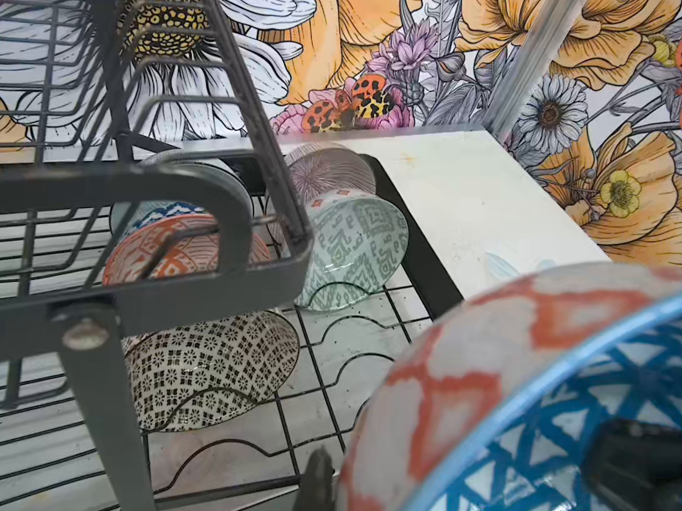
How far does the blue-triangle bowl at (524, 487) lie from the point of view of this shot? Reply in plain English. The depth is 0.123 metres.
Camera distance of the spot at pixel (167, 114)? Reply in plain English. Estimated at 0.502 metres.
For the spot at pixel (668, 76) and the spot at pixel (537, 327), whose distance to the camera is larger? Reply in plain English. The spot at pixel (668, 76), by depth.
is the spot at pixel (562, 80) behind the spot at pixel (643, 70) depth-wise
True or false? True.
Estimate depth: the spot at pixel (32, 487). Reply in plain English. 0.269 metres.
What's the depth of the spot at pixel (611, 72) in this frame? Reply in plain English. The depth is 0.589 metres.
